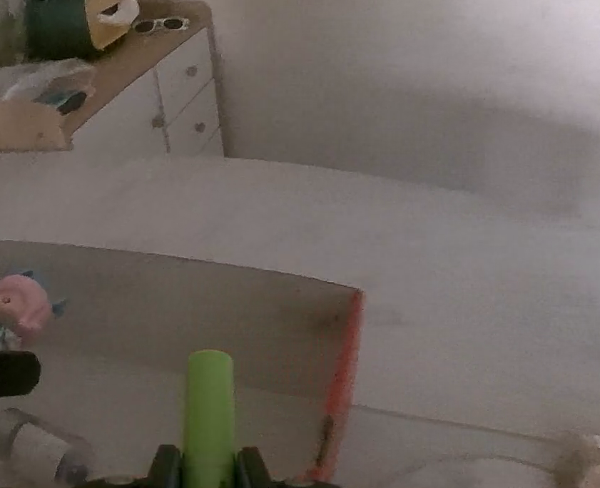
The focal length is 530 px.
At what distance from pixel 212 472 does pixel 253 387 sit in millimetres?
241

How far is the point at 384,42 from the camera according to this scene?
3.608 feet

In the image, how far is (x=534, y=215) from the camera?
0.544 meters

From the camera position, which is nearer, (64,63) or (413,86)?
(64,63)

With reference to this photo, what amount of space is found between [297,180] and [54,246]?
309 mm

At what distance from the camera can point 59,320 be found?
373mm

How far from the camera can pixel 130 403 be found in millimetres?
352

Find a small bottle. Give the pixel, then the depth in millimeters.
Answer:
[39,454], 274 millimeters

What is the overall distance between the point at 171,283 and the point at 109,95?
1.845ft

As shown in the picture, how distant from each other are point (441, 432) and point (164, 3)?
110.4cm

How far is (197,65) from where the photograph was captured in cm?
108.5

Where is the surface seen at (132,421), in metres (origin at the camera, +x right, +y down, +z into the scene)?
(-0.115, 0.122, 0.341)

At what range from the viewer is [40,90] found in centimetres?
69.8

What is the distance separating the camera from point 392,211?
54.1 cm

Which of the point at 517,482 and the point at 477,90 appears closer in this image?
the point at 517,482

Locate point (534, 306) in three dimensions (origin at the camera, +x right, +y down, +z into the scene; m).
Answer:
(0.209, 0.047, 0.439)

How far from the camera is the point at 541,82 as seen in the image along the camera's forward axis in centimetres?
105.9

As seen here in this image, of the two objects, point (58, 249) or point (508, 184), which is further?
point (508, 184)

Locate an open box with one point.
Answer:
(334, 375)
